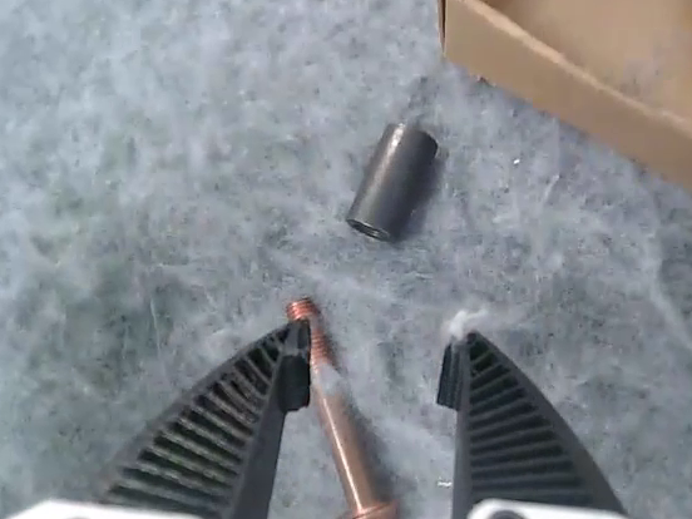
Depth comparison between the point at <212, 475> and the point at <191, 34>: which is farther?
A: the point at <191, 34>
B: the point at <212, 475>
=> A
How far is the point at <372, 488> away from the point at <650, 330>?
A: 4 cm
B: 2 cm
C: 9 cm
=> C
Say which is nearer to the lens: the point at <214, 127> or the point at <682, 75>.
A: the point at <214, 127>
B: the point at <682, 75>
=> B
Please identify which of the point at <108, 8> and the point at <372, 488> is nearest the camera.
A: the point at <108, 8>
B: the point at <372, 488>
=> B
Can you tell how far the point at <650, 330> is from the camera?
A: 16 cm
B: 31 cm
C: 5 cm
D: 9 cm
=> A
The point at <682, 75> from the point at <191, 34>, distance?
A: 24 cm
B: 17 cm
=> B
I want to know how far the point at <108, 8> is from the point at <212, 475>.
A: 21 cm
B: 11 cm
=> A
